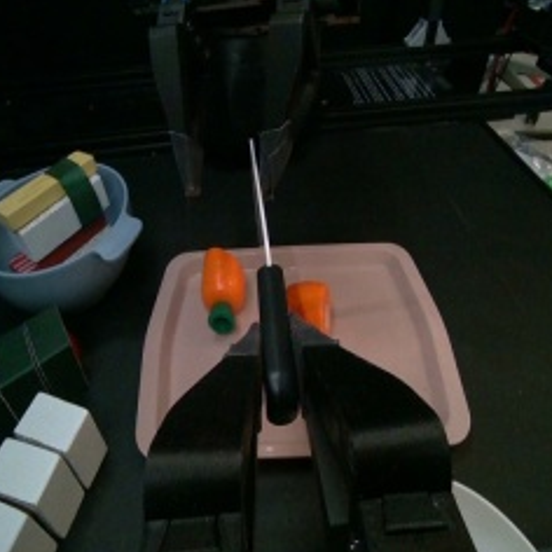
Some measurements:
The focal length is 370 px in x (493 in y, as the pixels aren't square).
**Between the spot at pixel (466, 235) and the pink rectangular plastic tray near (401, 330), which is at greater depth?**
The spot at pixel (466, 235)

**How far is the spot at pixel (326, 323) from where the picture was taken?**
26.4 centimetres

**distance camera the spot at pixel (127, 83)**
54.4 centimetres

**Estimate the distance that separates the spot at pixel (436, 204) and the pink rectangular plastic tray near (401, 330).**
14.6 centimetres

